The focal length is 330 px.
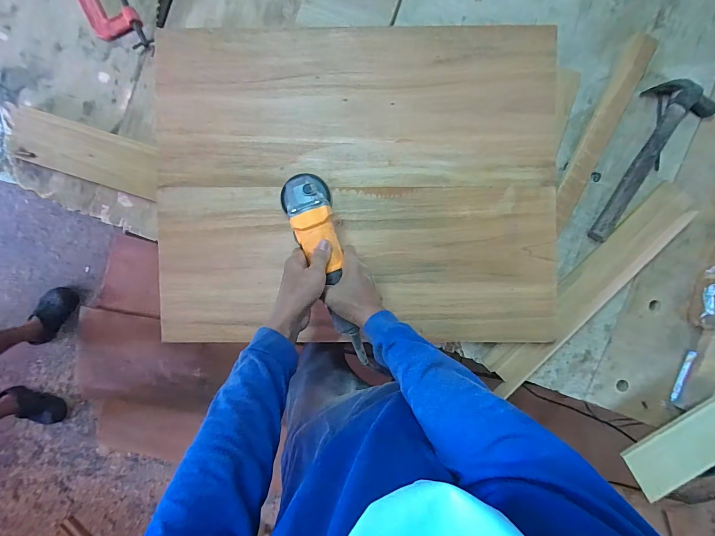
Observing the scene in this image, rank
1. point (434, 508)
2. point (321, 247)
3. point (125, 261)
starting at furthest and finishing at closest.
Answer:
point (125, 261) → point (321, 247) → point (434, 508)

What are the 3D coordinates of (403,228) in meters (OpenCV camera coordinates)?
(0.085, -0.073, 0.609)

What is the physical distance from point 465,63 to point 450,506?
0.67 metres

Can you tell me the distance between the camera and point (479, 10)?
0.64 m

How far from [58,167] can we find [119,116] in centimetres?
15.0

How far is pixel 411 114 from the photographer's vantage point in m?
0.60

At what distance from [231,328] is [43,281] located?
1.47 meters

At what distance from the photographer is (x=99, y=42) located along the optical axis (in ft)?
2.08

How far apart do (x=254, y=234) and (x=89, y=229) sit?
4.307 feet

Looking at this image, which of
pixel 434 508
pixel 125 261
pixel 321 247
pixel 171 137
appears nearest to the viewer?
pixel 434 508

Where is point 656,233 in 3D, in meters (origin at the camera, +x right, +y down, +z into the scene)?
(0.579, -0.067, 0.641)

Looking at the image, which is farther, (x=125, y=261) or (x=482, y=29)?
(x=125, y=261)

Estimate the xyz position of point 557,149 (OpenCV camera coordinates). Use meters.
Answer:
(0.389, -0.231, 0.642)

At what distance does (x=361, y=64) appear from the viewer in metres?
0.60

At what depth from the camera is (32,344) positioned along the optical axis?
145.2 centimetres

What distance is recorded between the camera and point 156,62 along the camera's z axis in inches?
24.35

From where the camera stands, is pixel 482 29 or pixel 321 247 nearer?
pixel 321 247

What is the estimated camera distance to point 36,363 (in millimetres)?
1517

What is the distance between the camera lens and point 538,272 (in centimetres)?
61.0

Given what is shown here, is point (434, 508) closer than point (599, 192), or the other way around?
point (434, 508)

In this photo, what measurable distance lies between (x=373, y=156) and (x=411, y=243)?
0.577ft

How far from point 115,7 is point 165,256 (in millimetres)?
482

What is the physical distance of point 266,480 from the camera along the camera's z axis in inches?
13.56
